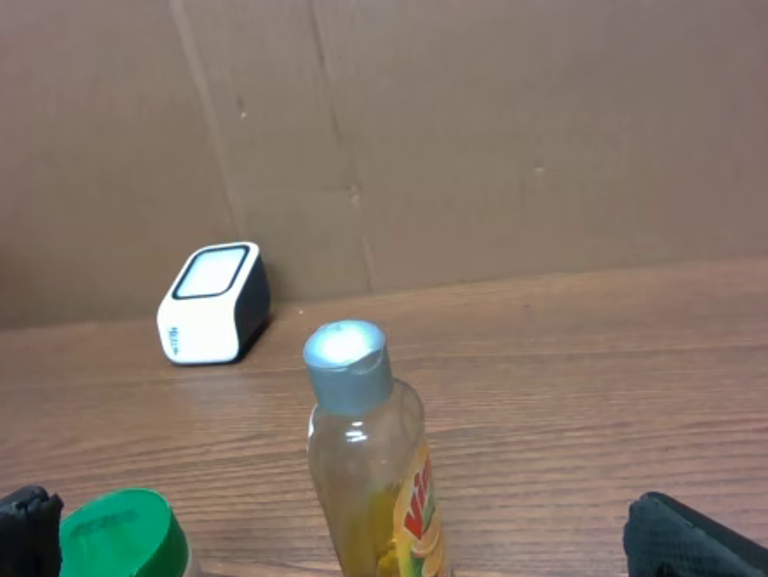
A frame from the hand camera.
Cutting away the image from the bottom up, is the bottle located at (368, 450) gone before the smooth green plastic lid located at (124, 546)? Answer: no
Which side of the image centre has room free of the smooth green plastic lid, left or right? Answer: right
Is there more horizontal room between the smooth green plastic lid and the right edge of the photo than between it and the left edge? Answer: yes
If this photo were flipped upside down, would the bottle located at (368, 450) appear above the smooth green plastic lid? Answer: no
